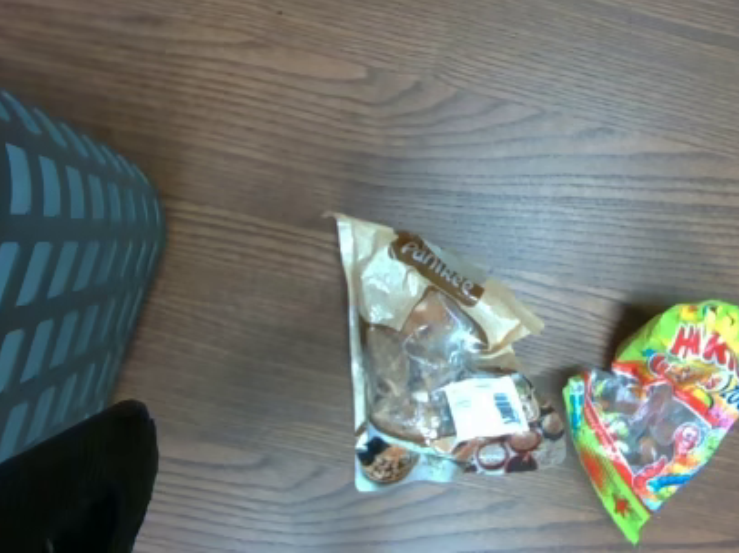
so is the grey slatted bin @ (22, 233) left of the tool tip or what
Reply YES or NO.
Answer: YES.
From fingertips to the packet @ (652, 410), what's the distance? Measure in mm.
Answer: 345 mm.
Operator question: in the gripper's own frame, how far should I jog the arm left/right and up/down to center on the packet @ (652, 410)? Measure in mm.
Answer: 131 mm right; 216 mm down.
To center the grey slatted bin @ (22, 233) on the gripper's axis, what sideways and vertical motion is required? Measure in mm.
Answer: 161 mm left; 25 mm down.
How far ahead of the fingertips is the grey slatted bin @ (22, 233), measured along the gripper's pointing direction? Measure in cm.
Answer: 12 cm.
